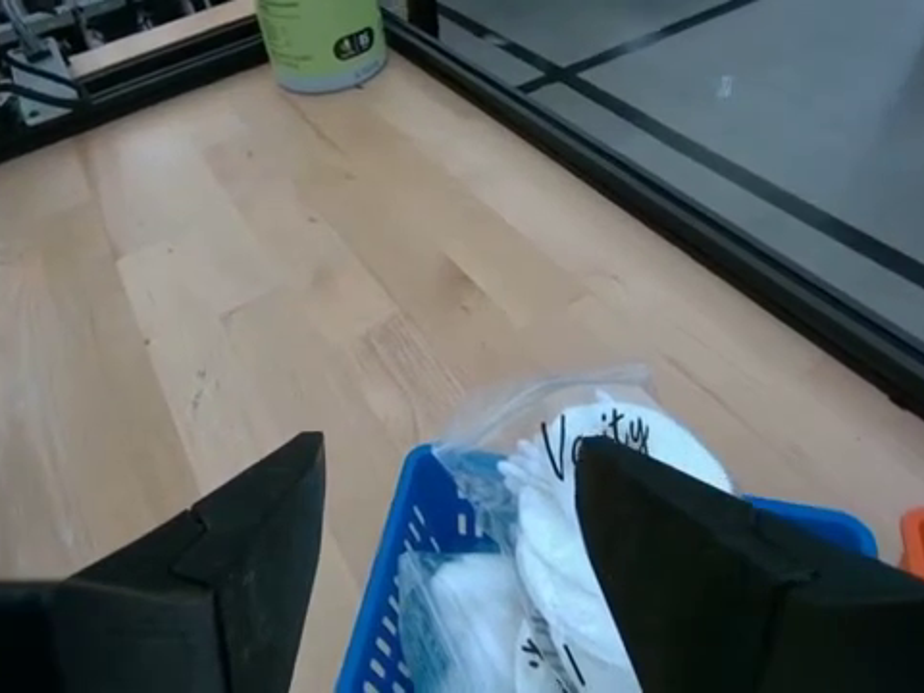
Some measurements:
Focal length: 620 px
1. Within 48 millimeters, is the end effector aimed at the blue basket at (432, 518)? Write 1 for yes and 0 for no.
0
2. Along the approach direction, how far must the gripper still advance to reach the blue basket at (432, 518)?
Approx. 9.8 centimeters.
